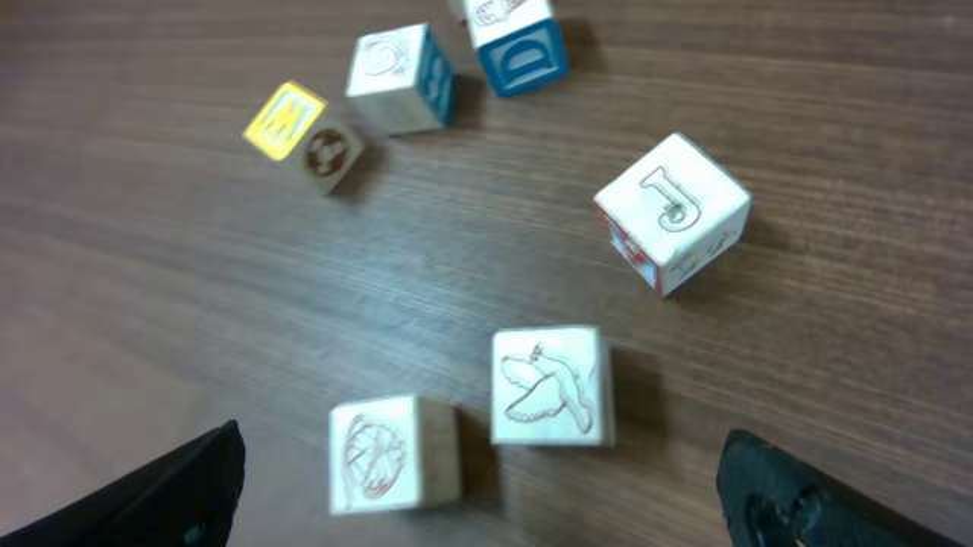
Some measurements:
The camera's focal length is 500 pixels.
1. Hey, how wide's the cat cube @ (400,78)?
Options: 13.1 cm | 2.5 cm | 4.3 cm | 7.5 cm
4.3 cm
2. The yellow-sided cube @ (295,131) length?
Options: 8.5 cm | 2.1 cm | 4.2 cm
4.2 cm
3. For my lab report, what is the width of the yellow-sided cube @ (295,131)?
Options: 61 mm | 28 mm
28 mm
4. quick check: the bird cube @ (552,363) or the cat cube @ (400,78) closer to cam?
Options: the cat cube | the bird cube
the bird cube
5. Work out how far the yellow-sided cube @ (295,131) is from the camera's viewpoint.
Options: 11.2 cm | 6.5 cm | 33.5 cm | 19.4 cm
19.4 cm
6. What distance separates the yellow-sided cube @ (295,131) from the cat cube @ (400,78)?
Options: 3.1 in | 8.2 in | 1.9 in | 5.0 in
1.9 in
